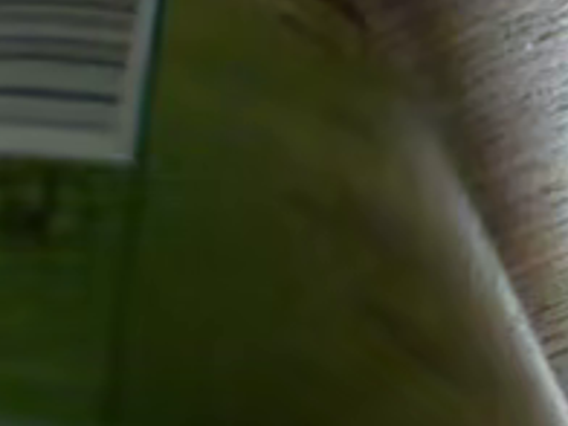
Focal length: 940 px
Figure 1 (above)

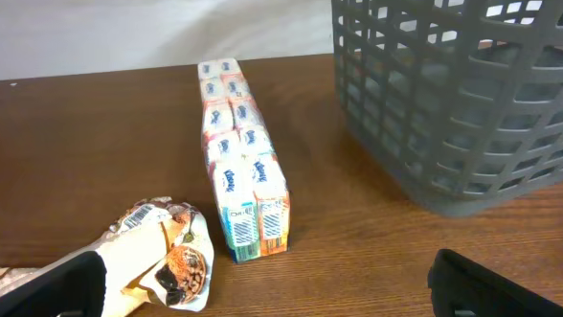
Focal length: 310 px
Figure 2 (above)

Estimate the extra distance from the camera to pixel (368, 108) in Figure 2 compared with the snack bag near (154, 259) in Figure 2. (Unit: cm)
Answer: 8.8 centimetres
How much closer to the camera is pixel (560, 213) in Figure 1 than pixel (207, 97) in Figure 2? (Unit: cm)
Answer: 25.7 centimetres
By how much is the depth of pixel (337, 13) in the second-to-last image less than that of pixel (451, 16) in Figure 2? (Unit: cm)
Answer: 10.3 centimetres
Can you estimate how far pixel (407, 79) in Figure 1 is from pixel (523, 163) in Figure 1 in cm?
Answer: 1.5 centimetres
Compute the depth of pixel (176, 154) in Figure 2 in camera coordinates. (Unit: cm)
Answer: 38.7 centimetres
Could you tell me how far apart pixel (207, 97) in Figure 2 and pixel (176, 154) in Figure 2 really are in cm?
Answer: 8.7 centimetres
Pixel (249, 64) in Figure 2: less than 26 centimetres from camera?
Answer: no
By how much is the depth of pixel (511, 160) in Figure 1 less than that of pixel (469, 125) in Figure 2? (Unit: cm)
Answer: 12.0 centimetres
